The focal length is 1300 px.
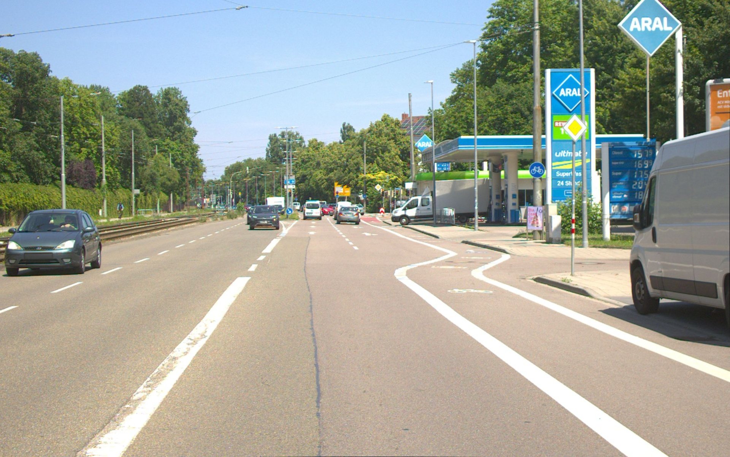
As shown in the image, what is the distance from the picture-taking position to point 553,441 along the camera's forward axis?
834cm

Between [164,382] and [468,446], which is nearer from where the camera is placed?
[468,446]

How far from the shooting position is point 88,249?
2919 cm

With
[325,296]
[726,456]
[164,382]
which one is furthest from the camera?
[325,296]

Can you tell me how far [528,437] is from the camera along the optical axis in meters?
8.49

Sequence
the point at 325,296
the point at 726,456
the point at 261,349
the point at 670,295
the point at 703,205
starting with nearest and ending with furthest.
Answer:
the point at 726,456 < the point at 261,349 < the point at 703,205 < the point at 670,295 < the point at 325,296

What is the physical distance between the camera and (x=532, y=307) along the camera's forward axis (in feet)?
62.5

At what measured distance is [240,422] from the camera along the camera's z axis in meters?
8.95

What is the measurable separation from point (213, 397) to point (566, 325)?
7296mm

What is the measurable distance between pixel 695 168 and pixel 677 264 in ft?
4.69

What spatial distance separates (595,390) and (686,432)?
2.02 m

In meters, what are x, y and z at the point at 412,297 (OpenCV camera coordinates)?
(0.79, 1.15, 20.61)

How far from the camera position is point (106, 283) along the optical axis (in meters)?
24.5

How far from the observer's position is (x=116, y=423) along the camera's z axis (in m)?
8.97

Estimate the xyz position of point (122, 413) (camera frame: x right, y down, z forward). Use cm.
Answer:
(-174, 136, 943)

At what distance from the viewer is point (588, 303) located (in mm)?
19758

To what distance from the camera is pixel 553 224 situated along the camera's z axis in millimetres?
49040

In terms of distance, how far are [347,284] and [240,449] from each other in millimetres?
15296

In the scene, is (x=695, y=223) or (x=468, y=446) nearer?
(x=468, y=446)

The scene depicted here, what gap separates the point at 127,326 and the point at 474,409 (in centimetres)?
757

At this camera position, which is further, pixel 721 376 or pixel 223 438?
pixel 721 376

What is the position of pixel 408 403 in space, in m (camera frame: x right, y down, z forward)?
(0.35, 1.35, 9.84)

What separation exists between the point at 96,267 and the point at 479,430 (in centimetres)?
2243
